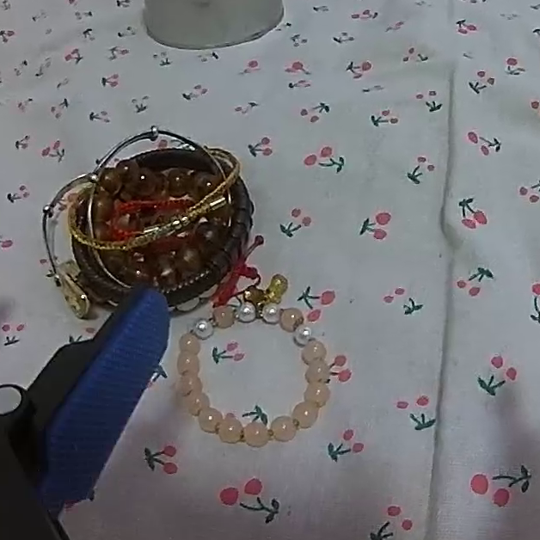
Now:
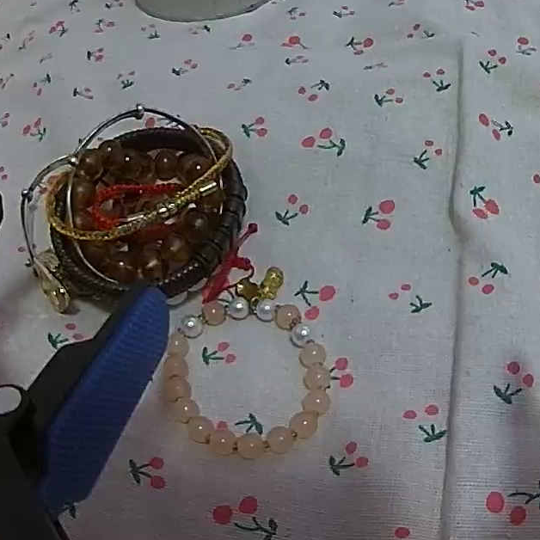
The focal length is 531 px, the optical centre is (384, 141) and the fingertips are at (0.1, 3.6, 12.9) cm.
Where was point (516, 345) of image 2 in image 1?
[501, 341]
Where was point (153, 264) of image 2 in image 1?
[167, 272]
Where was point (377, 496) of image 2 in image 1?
[371, 477]
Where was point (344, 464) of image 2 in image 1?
[342, 450]
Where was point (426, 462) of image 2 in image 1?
[417, 447]
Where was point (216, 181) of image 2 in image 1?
[224, 196]
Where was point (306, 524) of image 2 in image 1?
[306, 503]
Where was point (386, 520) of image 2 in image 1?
[380, 499]
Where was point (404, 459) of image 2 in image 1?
[397, 445]
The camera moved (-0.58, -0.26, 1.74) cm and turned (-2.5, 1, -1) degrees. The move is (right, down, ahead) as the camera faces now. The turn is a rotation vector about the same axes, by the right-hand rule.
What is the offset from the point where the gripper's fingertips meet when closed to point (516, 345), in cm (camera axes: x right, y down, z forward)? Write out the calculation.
Same point in image 1: (501, 341)
Lens distortion: large, but it mostly cancels out here
Without the rotation = (501, 341) rotated by (2.5, -1, 1) degrees = (486, 316)
Parallax in x = 486 - 516 = -30 px
Pixels from centre = 486 - 384 = 102 px
Depth = (focal length × move right - pixels from centre × move ahead) / parallax = (531 × (-0.58) - 102 × 1.74) / (-30) = (-307.98 - 177.48) / (-30) = -485.46 / (-30) = 16.2 cm
Right of the camera ≈ 4.4 cm
Down from the camera ≈ 6.7 cm
From the fingertips = (right, down, depth) - fingertips = (4.4, 6.7, 16.2) - (0.1, 3.6, 12.9) = (4.3, 3.1, 3.3) cm
Between the fingers? no
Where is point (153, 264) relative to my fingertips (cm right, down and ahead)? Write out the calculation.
Same point in image 1: (167, 272)
Lens distortion: large, but it mostly cancels out here
Without the rotation = (167, 272) rotated by (2.5, -1, 1) degrees = (156, 245)
Parallax in y = 245 - 264 = -19 px
Pixels from centre = 245 - 141 = 104 px
Depth = (focal length × move down - pixels from centre × move ahead) / parallax = (531 × (-0.26) - 104 × 1.74) / (-19) = (-138.06 - 180.96) / (-19) = -319.02 / (-19) = 16.8 cm
Right of the camera ≈ -8.0 cm
Down from the camera ≈ 4.3 cm
From the fingertips = (right, down, depth) - fingertips = (-8.0, 4.3, 16.8) - (0.1, 3.6, 12.9) = (-8.1, 0.7, 3.9) cm
Between the fingers? no
